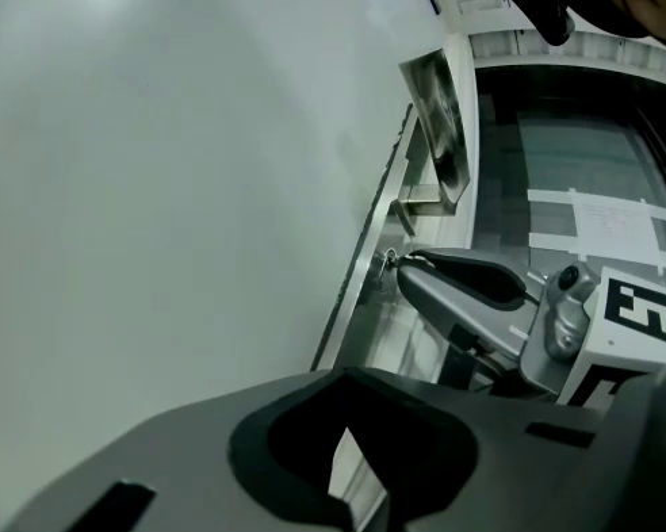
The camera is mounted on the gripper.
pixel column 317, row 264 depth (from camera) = 5.0 in
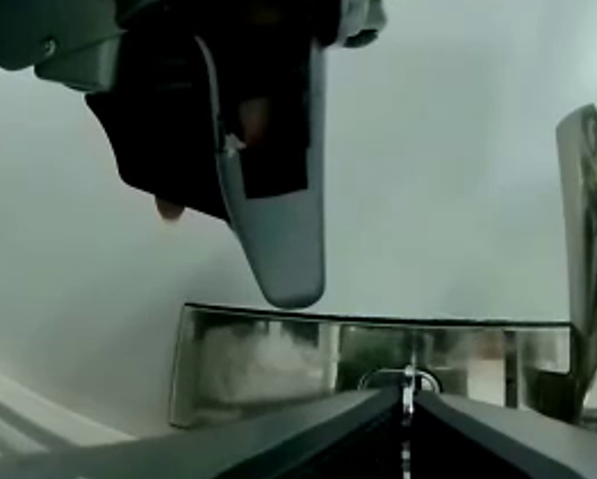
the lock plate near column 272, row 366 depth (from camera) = 7.1 in
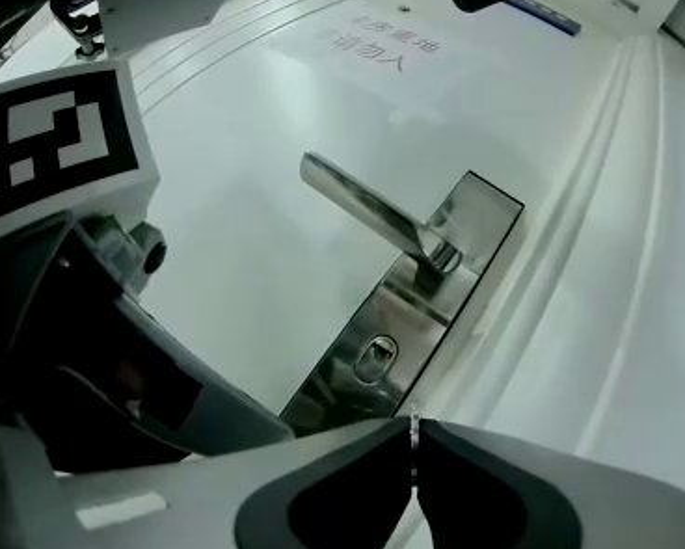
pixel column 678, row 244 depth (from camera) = 6.0 in
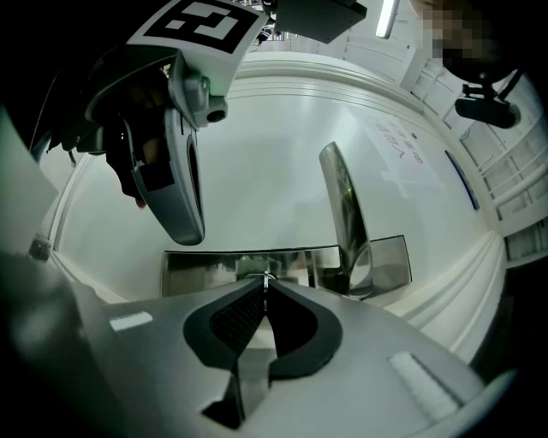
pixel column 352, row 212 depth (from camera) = 3.5 in
